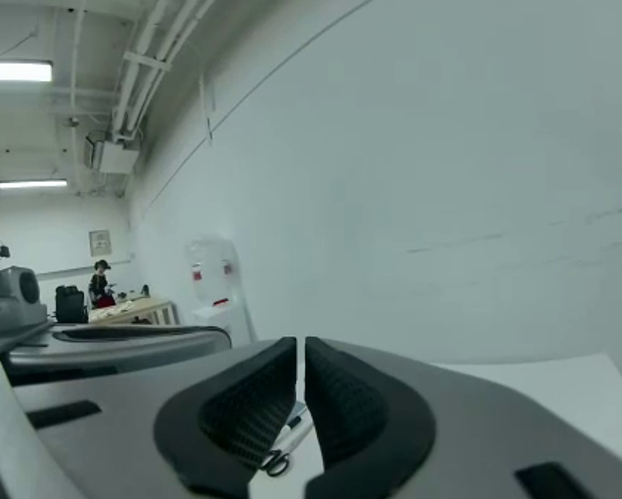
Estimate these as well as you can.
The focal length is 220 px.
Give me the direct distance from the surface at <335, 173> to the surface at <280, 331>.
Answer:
0.95m
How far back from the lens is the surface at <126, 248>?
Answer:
4.20m
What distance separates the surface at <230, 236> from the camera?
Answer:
1.51m
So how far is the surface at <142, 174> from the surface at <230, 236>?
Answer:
2.82m
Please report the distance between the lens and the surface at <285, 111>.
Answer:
1.03m
